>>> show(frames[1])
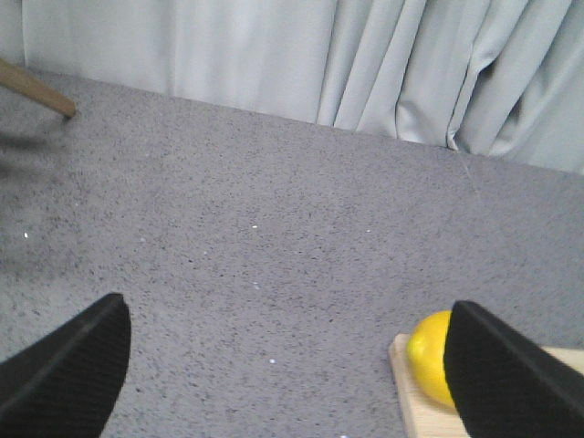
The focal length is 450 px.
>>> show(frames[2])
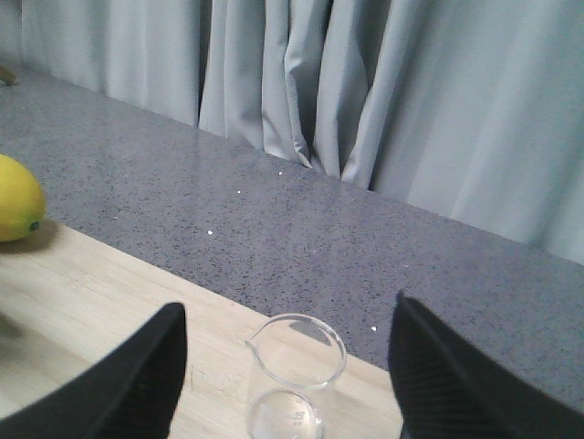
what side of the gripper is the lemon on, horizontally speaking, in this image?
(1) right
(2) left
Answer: (2) left
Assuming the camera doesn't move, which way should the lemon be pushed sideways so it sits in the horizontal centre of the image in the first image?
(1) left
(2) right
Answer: (1) left
